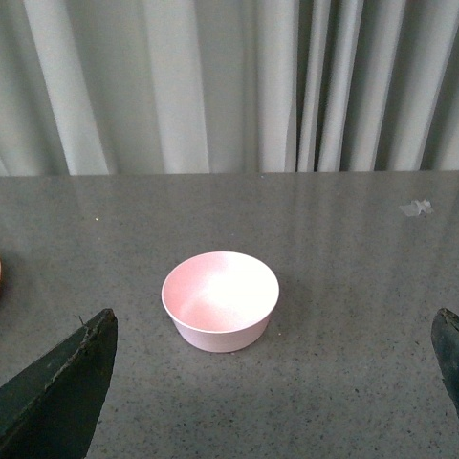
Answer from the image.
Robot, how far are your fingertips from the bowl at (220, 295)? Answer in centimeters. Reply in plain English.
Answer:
The distance separating the bowl at (220, 295) from the fingertips is 35.7 cm.
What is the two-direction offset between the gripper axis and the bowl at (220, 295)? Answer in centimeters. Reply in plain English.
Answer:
To center the bowl at (220, 295) on the tool axis, the gripper moves 3.6 cm to the left and 22.0 cm down.
